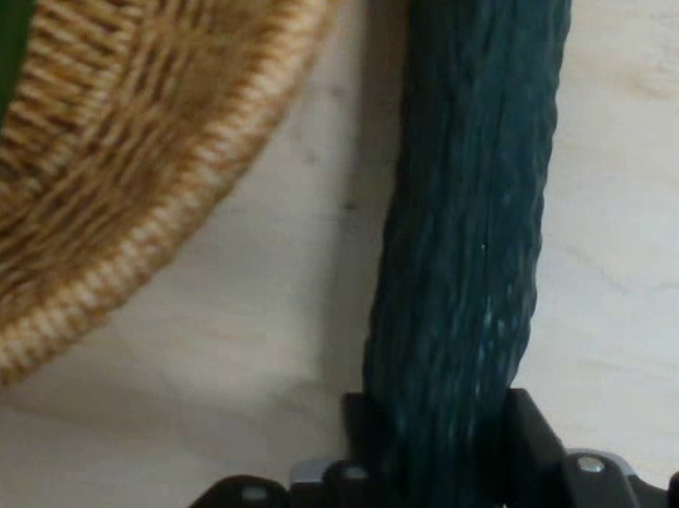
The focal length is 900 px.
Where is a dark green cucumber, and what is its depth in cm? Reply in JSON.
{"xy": [470, 206], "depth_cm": 18.1}
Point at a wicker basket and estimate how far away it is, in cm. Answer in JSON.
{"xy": [111, 206], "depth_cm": 20.6}
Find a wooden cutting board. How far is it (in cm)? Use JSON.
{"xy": [664, 281], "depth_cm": 22.8}
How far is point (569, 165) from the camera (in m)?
0.231
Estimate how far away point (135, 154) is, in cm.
21.0
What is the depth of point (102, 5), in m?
0.216
